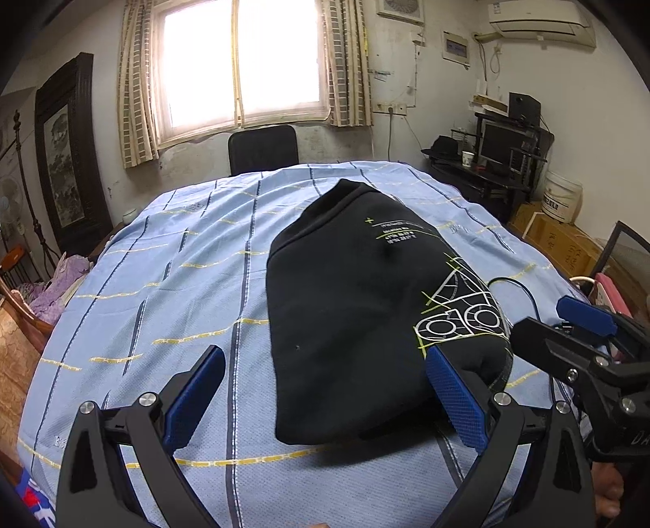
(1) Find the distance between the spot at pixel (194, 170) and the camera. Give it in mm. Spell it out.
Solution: One thousand three hundred sixty-eight millimetres.
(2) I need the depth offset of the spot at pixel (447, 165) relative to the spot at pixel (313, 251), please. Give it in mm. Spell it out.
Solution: One thousand one hundred twenty-three millimetres.
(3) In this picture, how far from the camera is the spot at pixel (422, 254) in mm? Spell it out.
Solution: One hundred eighty-six millimetres.
